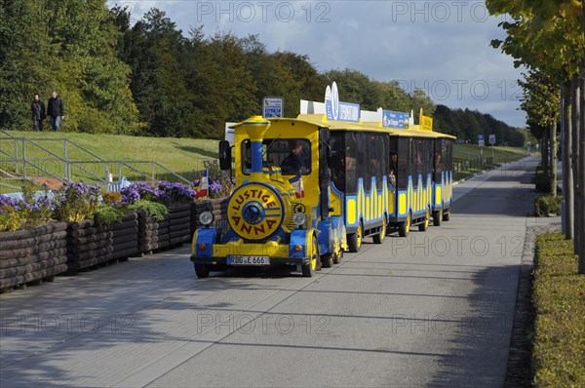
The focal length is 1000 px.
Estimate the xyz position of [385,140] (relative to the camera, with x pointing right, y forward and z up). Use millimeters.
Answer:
(2439, 26328, 1392)

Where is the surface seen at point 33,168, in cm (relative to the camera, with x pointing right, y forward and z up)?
(-982, 3812, 98)

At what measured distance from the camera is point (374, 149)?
2500 cm

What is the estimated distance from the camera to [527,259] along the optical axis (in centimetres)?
2173

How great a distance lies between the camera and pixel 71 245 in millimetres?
18469

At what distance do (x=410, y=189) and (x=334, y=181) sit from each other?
7312 millimetres

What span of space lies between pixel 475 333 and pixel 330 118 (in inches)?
428

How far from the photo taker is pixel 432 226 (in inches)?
1313

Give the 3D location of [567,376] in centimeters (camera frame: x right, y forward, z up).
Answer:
(227, 830, -151)

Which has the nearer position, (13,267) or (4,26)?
(13,267)

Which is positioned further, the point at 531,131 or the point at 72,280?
the point at 531,131

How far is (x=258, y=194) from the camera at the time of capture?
60.2ft

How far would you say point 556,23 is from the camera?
51.5 ft

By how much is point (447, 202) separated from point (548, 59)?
1792 centimetres

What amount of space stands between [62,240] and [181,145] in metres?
48.7

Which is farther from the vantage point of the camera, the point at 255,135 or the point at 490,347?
the point at 255,135

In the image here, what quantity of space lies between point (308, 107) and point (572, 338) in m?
13.9

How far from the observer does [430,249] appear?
2459cm

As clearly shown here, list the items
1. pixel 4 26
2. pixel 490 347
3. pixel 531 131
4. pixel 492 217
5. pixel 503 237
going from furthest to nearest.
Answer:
pixel 531 131 > pixel 4 26 > pixel 492 217 > pixel 503 237 > pixel 490 347

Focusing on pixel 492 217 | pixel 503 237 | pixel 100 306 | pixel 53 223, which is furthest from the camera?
pixel 492 217

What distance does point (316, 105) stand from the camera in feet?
77.7

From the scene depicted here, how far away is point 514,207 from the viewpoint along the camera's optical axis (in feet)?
143

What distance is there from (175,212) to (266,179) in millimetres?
6384
